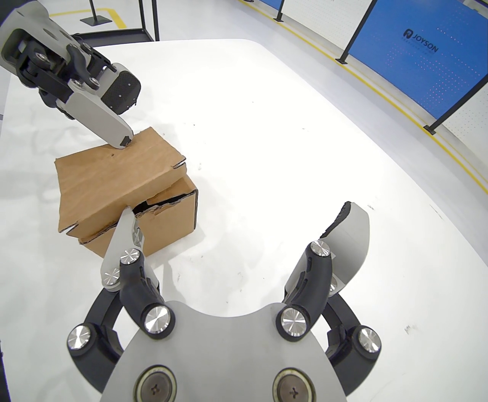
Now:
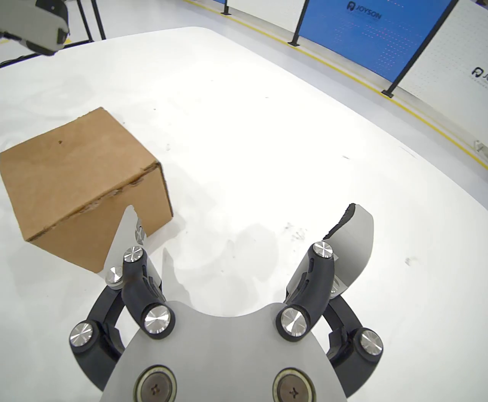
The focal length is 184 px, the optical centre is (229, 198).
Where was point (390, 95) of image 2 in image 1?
[432, 132]
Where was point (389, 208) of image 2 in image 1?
[401, 269]
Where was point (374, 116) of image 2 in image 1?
[411, 151]
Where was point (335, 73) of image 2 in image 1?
[378, 98]
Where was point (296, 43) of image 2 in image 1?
[344, 61]
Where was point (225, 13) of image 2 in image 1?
[278, 19]
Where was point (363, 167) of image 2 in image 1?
[385, 219]
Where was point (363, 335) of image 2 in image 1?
on the gripper
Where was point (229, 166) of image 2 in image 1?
[253, 194]
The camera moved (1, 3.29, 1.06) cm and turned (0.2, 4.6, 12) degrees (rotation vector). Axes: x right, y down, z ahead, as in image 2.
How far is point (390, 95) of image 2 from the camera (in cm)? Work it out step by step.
Same point in image 1: (432, 132)
Lens distortion: too large to triangulate
Estimated depth: about 183.2 cm
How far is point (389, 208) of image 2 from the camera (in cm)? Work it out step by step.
Same point in image 1: (401, 269)
Lens distortion: too large to triangulate
Estimated depth: about 23.3 cm
